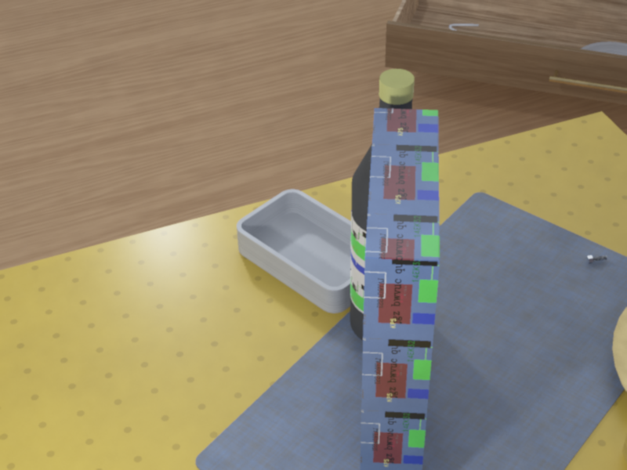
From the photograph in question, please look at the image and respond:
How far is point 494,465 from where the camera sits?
1.026 metres

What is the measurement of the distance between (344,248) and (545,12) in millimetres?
1463

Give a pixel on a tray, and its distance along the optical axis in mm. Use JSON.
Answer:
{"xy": [301, 247], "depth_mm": 1246}

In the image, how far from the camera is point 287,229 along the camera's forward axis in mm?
1270

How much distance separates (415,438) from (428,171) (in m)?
0.227

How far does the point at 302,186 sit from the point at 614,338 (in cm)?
126.8

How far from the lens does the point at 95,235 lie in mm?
2217

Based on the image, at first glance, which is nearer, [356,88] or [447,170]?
[447,170]

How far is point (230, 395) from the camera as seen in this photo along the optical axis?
1095 mm

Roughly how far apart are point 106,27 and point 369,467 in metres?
2.056

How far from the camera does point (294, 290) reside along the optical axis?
1.200 metres

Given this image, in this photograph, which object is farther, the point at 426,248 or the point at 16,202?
the point at 16,202

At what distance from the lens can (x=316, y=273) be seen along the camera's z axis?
1215mm

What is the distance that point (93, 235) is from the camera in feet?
7.275

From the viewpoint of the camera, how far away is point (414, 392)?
2.930 feet

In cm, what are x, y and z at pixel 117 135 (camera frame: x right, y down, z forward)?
(-43.3, -21.8, 246.4)

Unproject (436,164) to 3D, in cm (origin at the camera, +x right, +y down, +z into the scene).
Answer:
(9.6, -5.6, 87.9)

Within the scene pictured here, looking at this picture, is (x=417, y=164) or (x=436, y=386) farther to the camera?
(x=436, y=386)
